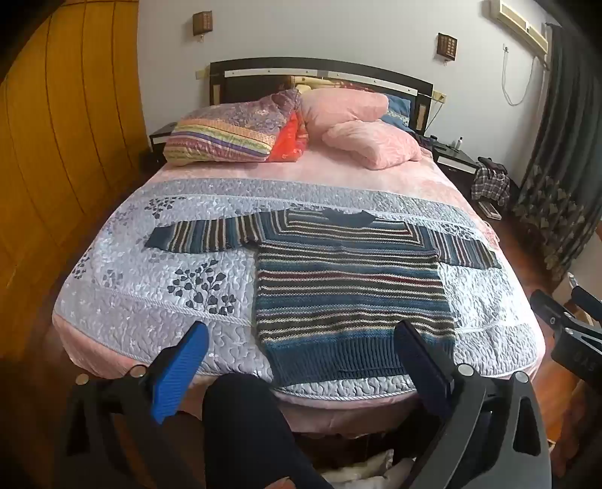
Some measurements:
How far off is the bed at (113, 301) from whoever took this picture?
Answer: 47 centimeters.
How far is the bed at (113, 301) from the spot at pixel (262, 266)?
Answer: 44 centimeters.
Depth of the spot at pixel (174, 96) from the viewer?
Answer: 159 centimeters.
